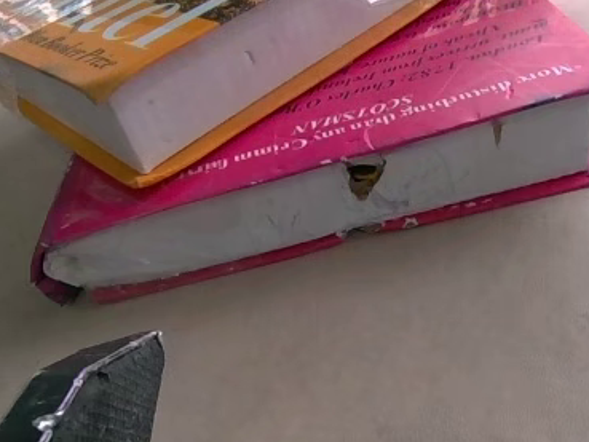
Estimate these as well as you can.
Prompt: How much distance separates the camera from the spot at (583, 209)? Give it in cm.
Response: 16 cm.

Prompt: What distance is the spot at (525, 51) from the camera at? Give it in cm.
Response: 18 cm.

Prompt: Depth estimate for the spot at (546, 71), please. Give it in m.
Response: 0.17 m.

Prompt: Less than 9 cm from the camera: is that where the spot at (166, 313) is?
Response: No.

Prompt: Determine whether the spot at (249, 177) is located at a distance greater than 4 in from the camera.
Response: Yes.

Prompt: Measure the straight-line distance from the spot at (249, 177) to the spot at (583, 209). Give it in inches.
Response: 3 in.

